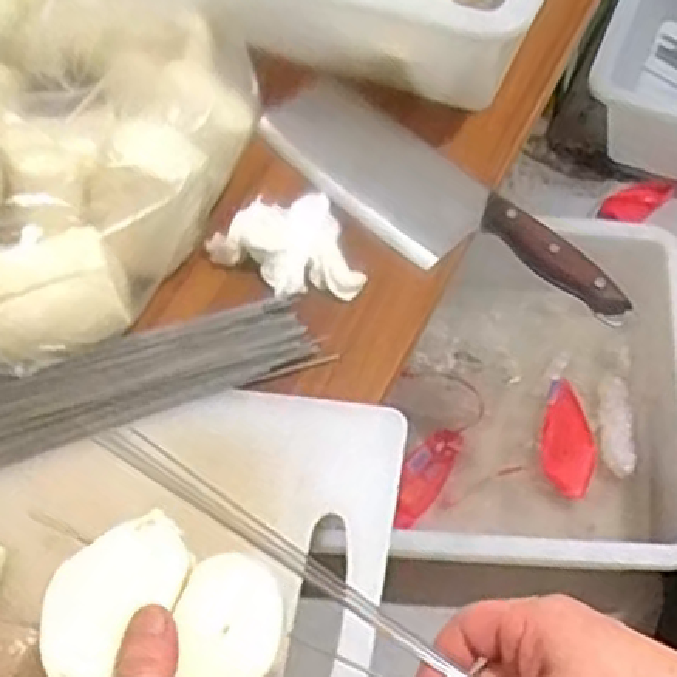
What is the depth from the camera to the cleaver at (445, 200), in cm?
65.1
